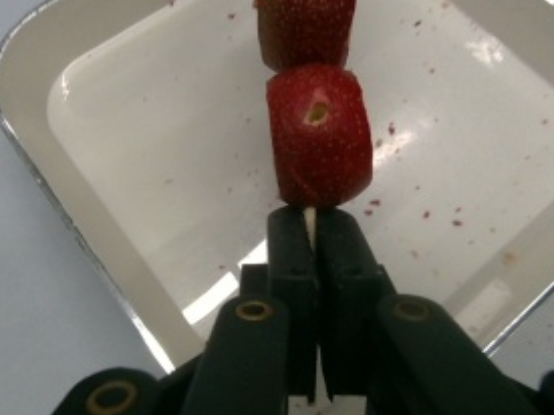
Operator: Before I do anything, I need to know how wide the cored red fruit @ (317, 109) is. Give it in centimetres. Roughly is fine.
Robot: about 2 centimetres
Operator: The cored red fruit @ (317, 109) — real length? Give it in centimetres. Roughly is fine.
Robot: about 3 centimetres
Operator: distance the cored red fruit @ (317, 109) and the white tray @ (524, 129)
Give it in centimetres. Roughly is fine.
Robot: about 9 centimetres
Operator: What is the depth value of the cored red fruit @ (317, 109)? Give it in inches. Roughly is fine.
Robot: about 3 inches
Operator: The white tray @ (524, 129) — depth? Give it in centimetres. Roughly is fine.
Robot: about 13 centimetres
